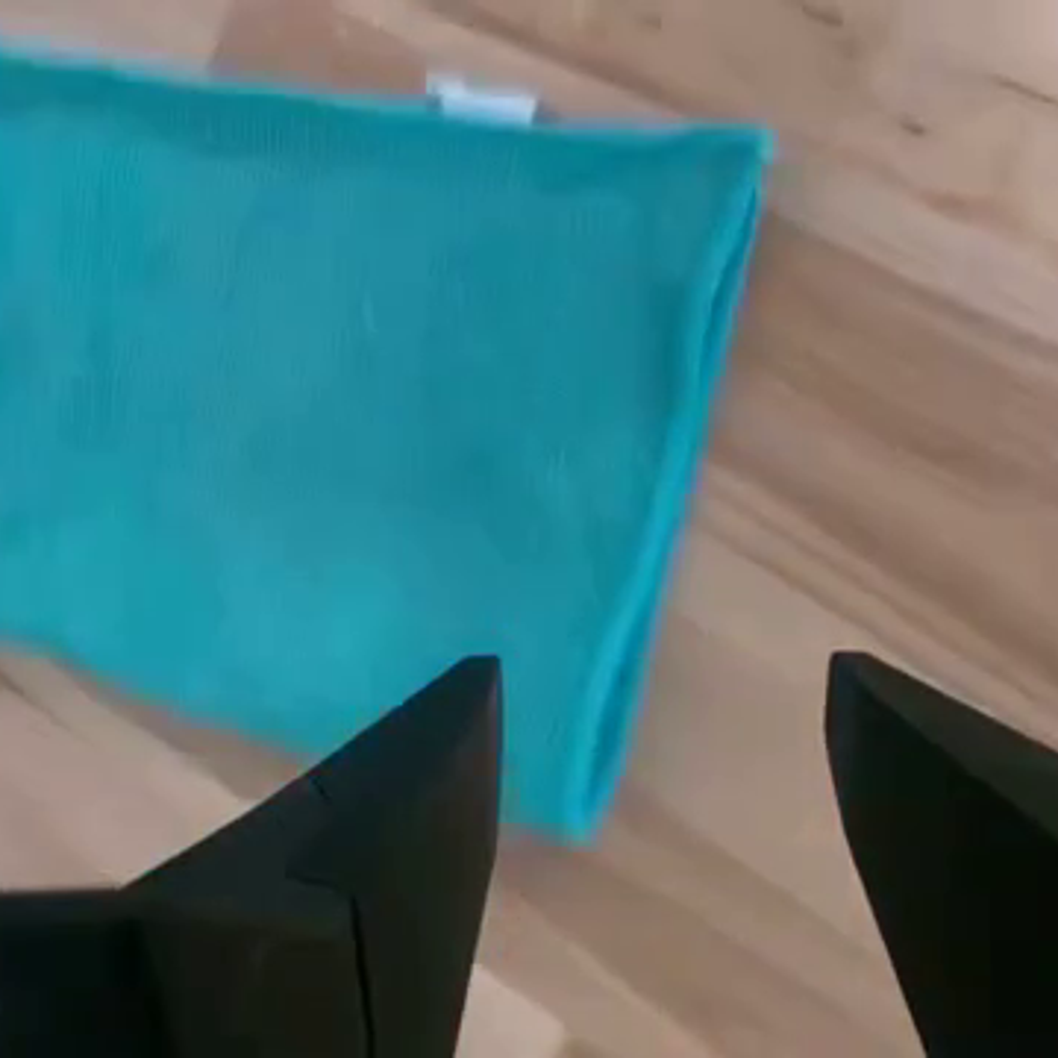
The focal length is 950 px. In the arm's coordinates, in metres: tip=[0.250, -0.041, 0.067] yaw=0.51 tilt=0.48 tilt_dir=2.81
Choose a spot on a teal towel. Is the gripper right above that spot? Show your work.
Teal towel: at (186, 371)
Going straight down, the gripper lands at: (776, 623)
Gap right in the picture ≈ -0.134 m
Gap up in the picture ≈ 0.055 m
Picture right, in the arm's axes = (cos(yaw), sin(yaw)) = (cos(0.51), sin(0.51)) = (0.873, 0.488)
Picture up, in the arm's axes = (-sin(yaw), cos(yaw)) = (-0.488, 0.873)
Move = gap right * picture right + gap up * picture up = -0.134 * (0.873, 0.488) + 0.055 * (-0.488, 0.873) = (-0.144, -0.017) m
Goal = tip + move = (0.250, -0.041) + (-0.144, -0.017) = (0.106, -0.058) m
Distance to move = sqrt((-0.144)^2 + (-0.017)^2) = 0.145 m
Lined up (within 0.02 m)? 0.145 >= 0.02, so no
